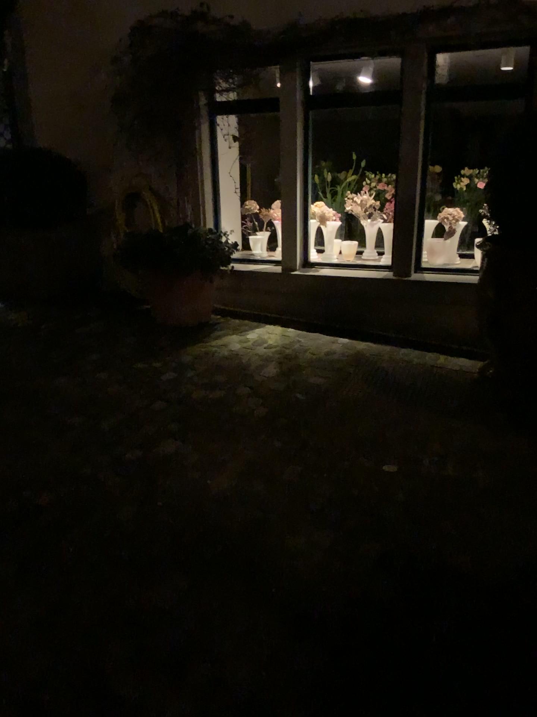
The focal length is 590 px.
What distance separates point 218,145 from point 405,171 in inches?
49.1

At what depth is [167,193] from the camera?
453 cm

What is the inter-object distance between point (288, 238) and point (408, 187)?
0.92 meters

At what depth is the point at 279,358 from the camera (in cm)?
366

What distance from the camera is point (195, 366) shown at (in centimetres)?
349

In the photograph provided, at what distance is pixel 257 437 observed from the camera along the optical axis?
107 inches

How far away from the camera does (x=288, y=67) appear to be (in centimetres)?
391

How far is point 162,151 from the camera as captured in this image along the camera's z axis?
427 centimetres

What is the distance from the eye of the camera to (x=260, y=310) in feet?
14.5

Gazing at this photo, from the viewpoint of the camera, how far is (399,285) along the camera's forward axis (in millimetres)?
4055

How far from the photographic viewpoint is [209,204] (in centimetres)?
448

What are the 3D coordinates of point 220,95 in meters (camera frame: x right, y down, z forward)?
(-0.30, -1.67, 3.89)

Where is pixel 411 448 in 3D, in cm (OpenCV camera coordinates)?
(65, 44, 267)

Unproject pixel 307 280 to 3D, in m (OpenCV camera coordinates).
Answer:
(0.29, -0.51, 4.30)
